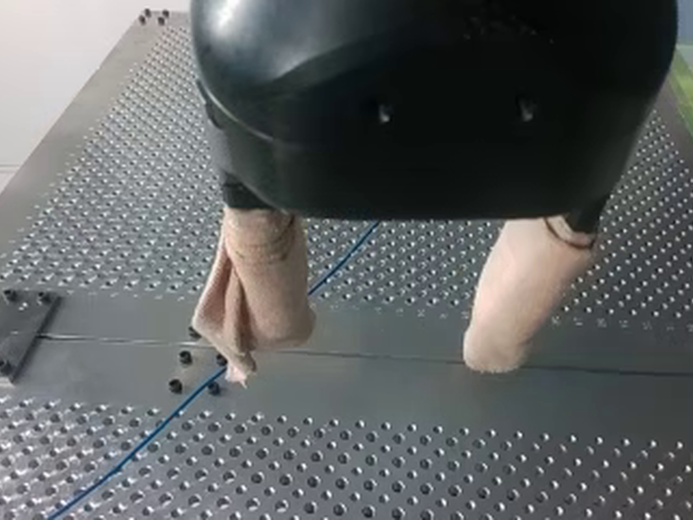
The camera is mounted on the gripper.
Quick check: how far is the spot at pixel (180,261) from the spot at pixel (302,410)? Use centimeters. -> ~22 centimeters.
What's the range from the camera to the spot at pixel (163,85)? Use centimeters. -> ~91 centimeters.
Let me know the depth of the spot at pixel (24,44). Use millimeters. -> ~1545 millimeters.
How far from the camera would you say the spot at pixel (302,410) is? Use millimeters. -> ~507 millimeters.
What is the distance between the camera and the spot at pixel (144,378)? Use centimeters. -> ~53 centimeters.
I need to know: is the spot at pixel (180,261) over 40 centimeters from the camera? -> Yes.
